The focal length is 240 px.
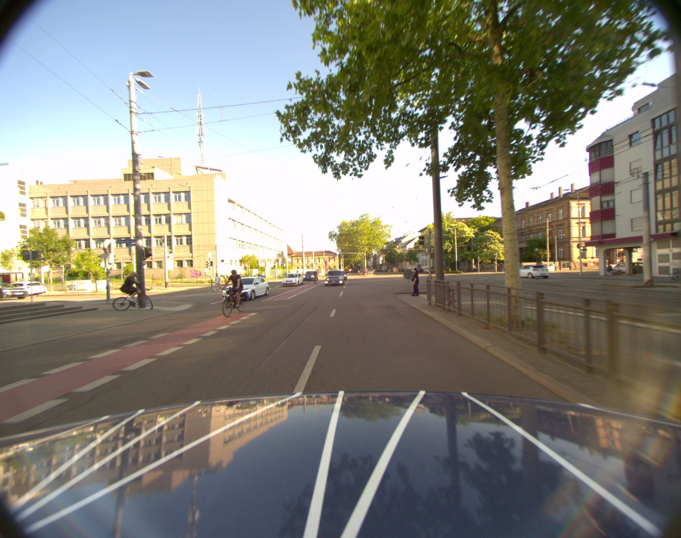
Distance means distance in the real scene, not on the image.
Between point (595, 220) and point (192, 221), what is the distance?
210 feet

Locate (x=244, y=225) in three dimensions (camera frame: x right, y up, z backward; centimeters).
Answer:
(-2611, 1245, -6451)

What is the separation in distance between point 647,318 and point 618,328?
2.43 m

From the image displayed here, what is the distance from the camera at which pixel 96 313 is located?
11446 millimetres

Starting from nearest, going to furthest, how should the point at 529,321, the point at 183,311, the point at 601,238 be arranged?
1. the point at 529,321
2. the point at 183,311
3. the point at 601,238

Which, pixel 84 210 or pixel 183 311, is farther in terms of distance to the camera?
pixel 84 210

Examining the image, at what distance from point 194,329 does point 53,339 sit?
3930mm

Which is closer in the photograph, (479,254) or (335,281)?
(335,281)

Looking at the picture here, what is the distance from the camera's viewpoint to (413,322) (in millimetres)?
8002

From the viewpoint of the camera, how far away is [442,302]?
760cm

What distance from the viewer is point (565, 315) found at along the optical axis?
863 cm

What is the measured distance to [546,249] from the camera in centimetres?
5658

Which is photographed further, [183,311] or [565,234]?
[565,234]

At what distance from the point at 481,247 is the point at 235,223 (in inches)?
2351

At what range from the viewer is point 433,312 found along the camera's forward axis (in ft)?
28.4

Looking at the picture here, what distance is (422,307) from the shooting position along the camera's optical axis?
1100 cm

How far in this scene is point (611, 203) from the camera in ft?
83.1

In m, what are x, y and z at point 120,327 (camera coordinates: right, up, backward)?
(-8.26, -2.06, -8.91)

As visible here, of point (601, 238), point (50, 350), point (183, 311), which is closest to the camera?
point (50, 350)

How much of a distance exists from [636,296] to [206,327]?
68.0 ft

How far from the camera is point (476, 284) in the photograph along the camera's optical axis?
24482mm

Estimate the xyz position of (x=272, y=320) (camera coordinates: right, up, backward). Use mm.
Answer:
(-2458, -1738, -8535)

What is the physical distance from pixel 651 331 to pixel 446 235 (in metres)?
53.6
